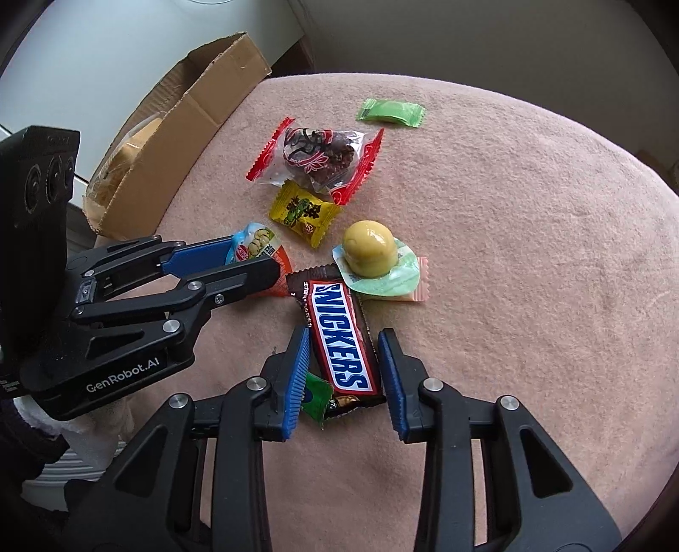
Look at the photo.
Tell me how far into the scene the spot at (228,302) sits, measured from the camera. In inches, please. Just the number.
4.6
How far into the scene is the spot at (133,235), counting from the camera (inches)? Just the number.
7.5
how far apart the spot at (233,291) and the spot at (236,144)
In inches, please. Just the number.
6.2
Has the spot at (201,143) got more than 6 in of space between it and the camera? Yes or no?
Yes
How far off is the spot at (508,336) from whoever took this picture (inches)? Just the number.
4.3
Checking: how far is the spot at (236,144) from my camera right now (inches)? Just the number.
8.1
